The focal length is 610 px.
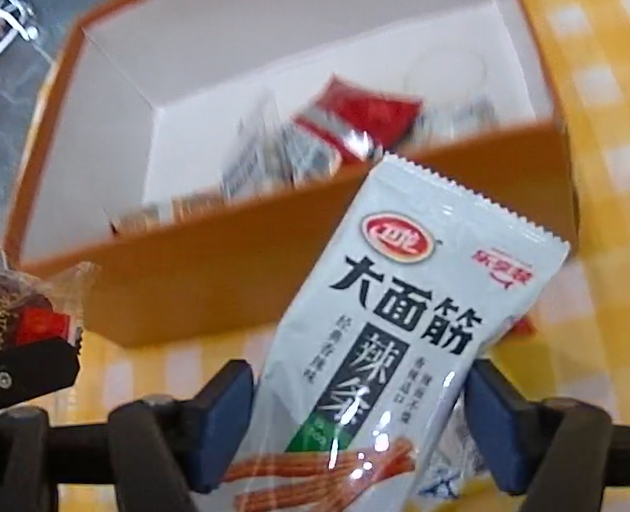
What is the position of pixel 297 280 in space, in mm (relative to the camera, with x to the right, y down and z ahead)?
(-9, 12, 308)

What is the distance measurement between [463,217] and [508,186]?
0.114 meters

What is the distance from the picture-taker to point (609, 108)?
12.95 inches

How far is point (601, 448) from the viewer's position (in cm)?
7.8

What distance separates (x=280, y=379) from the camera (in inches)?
5.50

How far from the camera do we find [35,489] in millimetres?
70

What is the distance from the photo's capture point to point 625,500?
0.232m

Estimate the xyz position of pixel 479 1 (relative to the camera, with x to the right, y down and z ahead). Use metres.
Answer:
(0.116, -0.182, 0.401)

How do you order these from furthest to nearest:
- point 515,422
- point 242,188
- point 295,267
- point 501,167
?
point 242,188, point 295,267, point 501,167, point 515,422

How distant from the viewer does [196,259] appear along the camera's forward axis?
0.287 m

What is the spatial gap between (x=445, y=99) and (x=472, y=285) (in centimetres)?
27.2

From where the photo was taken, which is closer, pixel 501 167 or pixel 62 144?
pixel 501 167

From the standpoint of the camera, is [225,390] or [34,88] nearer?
[225,390]

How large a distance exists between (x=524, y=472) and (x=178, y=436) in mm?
60

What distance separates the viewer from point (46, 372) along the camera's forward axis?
0.165m

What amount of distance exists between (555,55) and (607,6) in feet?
0.198

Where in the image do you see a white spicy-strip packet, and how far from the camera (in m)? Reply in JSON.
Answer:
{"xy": [393, 332], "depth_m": 0.137}

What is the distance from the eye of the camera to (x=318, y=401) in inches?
5.38
